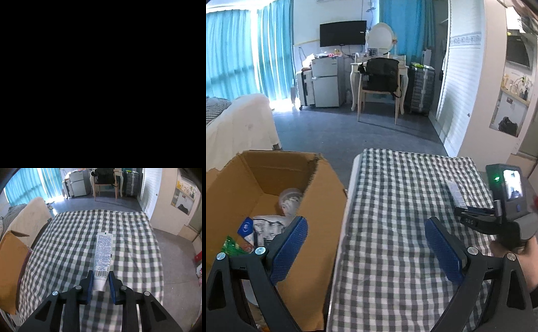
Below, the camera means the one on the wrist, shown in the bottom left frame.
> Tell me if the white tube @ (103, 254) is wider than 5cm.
No.
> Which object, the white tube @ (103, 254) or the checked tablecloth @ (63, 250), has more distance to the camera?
The checked tablecloth is more distant.
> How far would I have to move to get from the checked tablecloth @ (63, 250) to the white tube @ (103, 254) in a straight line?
About 4.2in apart.
